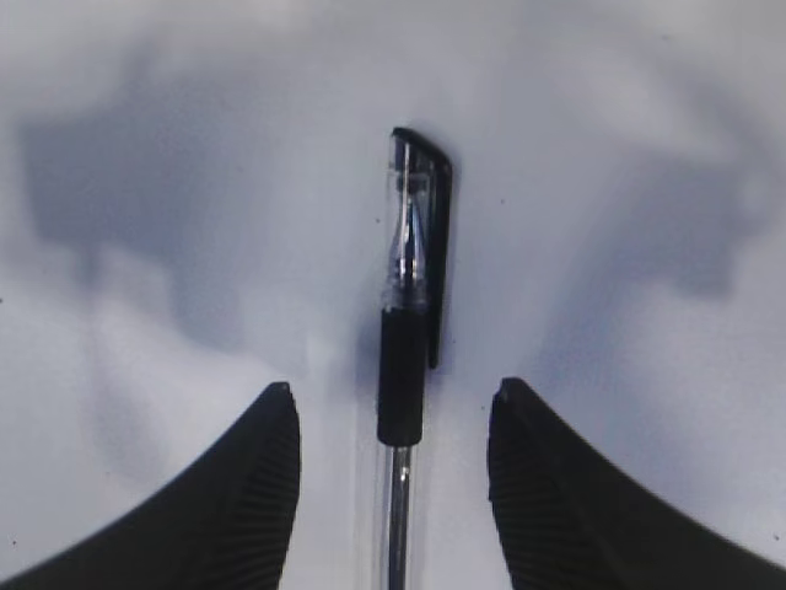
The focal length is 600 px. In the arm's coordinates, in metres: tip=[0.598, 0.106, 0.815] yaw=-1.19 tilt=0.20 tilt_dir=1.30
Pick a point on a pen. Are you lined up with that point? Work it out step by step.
Pen: pixel (404, 344)
Spot straight below the gripper: (395, 376)
Offset right in the image ≈ 0.002 m
Offset up in the image ≈ 0.007 m
Image right, in the arm's axes = (cos(yaw), sin(yaw)) = (cos(-1.19), sin(-1.19)) = (0.372, -0.928)
Image up, in the arm's axes = (-sin(yaw), cos(yaw)) = (0.928, 0.372)
Move = offset right × image right + offset up × image up = 0.002 × (0.372, -0.928) + 0.007 × (0.928, 0.372) = (0.007, 0.001) m
Target = tip + move = (0.598, 0.106) + (0.007, 0.001) = (0.605, 0.107) m
Length of the move = √(0.007² + 0.001²) = 0.007 m
Lined up (within 0.02 m)? 0.007 < 0.02, so yes
